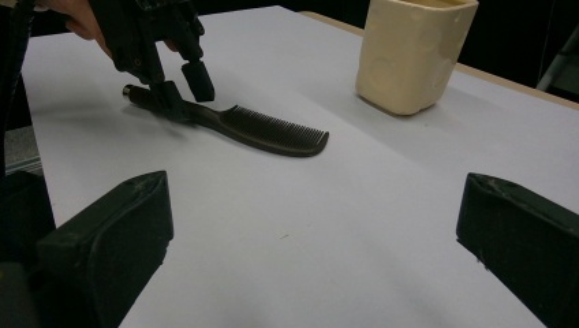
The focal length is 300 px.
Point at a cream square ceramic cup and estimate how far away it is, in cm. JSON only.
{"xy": [417, 29], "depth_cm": 26.3}
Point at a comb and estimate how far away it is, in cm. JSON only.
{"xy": [284, 138], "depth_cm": 27.3}
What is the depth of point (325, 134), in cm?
28.4
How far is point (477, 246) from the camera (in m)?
0.08
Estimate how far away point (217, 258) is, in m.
0.18
